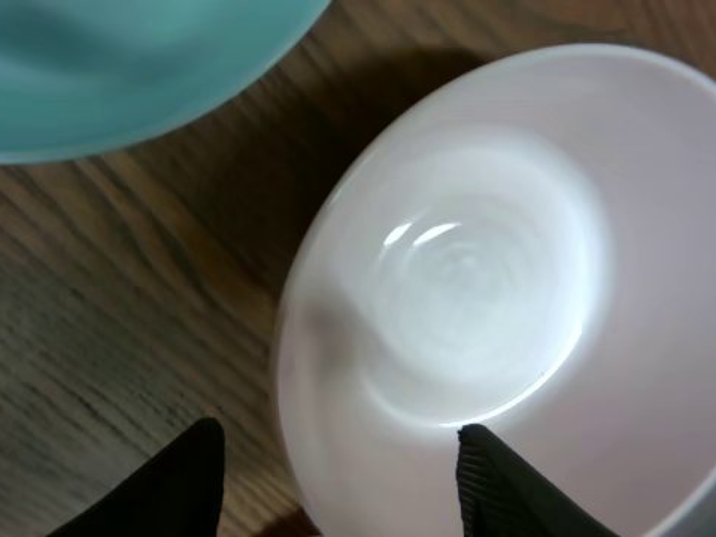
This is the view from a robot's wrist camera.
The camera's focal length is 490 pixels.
**Which way, and how far, should the hand shift sideways to be centered on the blue bowl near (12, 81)?**
Left 7.2 cm.

**Looking down the gripper's axis, how far ahead of the tips is the blue bowl?**
4.1 cm.

**In the wrist camera's image, what's the vertical gap between the blue bowl and the gripper's pointing direction?**
Up 6.3 cm.

